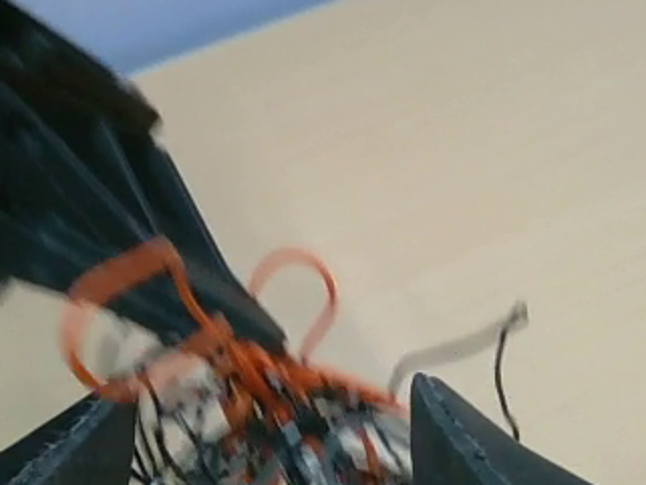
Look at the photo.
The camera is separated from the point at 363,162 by 50.3 centimetres.
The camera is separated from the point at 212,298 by 19.5 centimetres.
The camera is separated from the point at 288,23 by 63.9 centimetres.
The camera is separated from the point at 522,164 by 47.9 centimetres.
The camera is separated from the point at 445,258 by 43.5 centimetres.
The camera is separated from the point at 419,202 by 47.0 centimetres.
